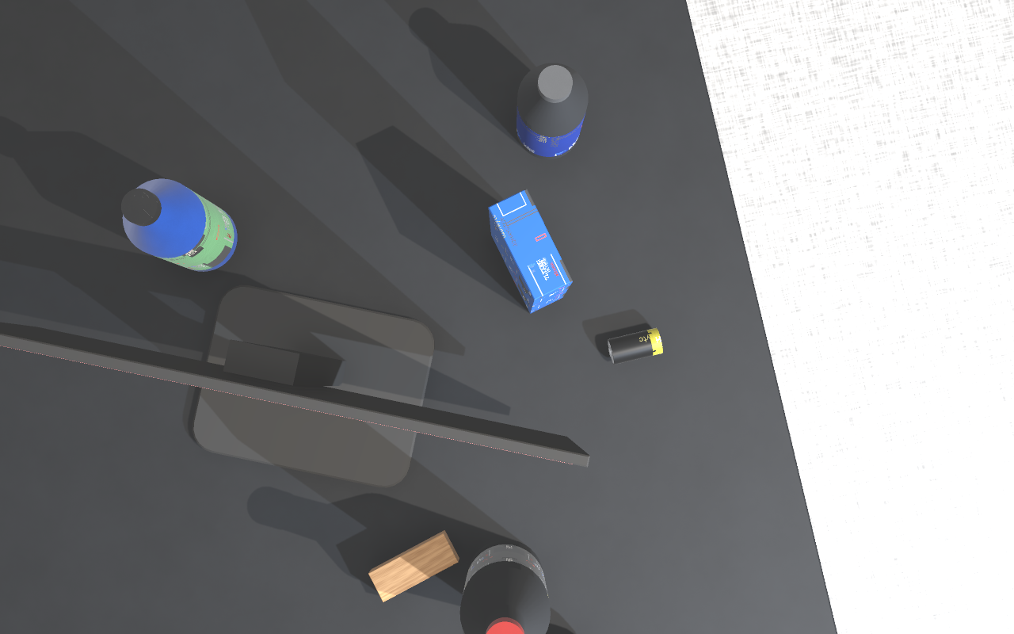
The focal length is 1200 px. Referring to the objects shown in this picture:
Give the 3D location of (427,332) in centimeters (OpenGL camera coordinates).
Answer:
(-7.9, -1.5, -119.5)

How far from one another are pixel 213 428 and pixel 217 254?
0.568ft

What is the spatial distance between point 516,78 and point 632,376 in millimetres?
325

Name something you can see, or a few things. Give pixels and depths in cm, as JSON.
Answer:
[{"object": "bottle", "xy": [178, 225], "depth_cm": 104.2}, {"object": "box", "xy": [528, 250], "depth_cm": 101.9}]

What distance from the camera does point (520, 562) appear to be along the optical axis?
41.42 inches

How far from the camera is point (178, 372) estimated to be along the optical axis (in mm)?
806

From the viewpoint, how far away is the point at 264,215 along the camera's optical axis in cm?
121.2

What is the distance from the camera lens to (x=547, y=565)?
1.19m

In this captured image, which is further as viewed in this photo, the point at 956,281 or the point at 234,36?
the point at 956,281

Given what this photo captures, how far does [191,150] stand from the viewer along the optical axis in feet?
3.99

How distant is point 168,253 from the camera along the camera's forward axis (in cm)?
105.9

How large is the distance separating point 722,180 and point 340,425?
456 mm

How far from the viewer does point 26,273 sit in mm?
1209

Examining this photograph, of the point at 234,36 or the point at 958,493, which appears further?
the point at 958,493

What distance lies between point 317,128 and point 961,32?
44.91 inches

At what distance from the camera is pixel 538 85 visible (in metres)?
1.03

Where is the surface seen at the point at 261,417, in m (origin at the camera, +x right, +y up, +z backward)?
(-0.244, -0.099, -1.190)
